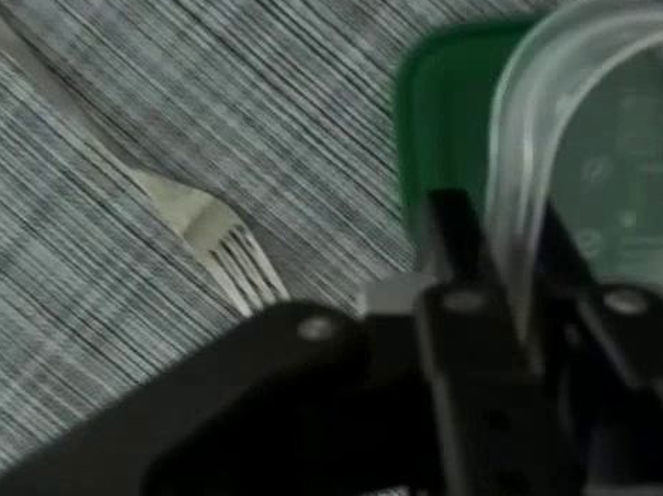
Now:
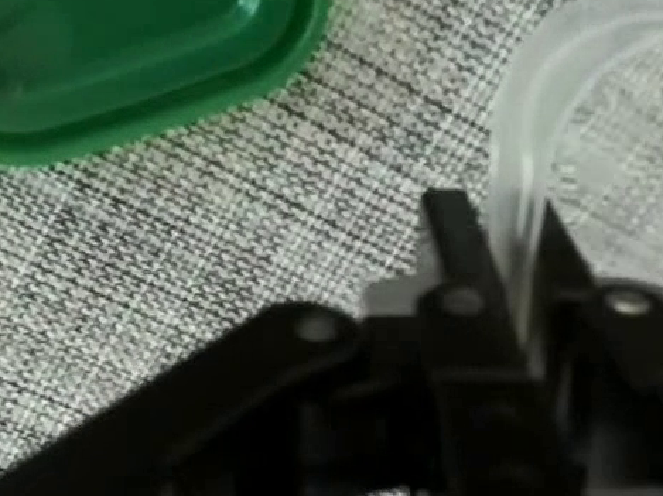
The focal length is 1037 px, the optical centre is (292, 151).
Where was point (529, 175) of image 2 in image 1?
moved
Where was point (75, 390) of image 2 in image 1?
hidden
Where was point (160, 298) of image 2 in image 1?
hidden
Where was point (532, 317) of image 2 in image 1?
on the gripper
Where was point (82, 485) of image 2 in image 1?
on the gripper
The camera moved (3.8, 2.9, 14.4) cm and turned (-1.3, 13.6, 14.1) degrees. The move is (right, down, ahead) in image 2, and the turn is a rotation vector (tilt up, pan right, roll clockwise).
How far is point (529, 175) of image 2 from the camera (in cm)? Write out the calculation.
Match in image 1: it moved, so can't triangulate
Estimated depth ≈ 16.1 cm
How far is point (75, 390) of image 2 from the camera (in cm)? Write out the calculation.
Match in image 1: hidden, so can't triangulate
Estimated depth ≈ 24.0 cm
